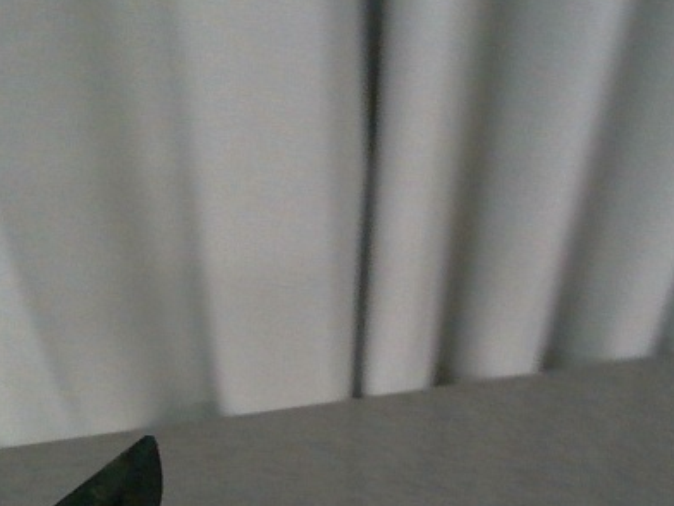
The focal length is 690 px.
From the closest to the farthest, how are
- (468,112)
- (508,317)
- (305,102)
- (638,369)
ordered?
(305,102) → (468,112) → (508,317) → (638,369)

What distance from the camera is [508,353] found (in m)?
0.629

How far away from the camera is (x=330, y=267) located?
524 millimetres

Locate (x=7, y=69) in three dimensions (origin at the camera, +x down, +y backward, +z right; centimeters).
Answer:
(-10.2, -39.9, -18.4)

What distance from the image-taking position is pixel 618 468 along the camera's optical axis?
545 mm

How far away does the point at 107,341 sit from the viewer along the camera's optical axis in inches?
20.75

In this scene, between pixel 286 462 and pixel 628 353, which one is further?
pixel 628 353

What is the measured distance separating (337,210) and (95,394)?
0.797 ft

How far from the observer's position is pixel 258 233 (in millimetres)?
495

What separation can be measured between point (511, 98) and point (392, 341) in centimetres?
22.0

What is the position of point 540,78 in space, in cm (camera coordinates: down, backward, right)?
(-12.7, -50.2, 14.9)

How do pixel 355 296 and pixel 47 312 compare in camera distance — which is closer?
pixel 47 312

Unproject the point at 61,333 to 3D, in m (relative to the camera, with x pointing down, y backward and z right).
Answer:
(0.058, -0.498, -0.198)

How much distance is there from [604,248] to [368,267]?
0.772 ft

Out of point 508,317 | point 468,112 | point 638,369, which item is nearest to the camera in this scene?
point 468,112

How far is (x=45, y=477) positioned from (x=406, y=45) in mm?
410

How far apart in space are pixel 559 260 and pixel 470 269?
0.252 ft

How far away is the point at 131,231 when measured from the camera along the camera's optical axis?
0.501 meters

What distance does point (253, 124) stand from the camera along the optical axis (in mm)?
452

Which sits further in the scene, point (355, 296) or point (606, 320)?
point (606, 320)

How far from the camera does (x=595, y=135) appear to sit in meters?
0.515

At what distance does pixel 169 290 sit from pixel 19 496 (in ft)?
0.612

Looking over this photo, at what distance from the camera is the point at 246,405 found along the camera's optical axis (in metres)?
0.586
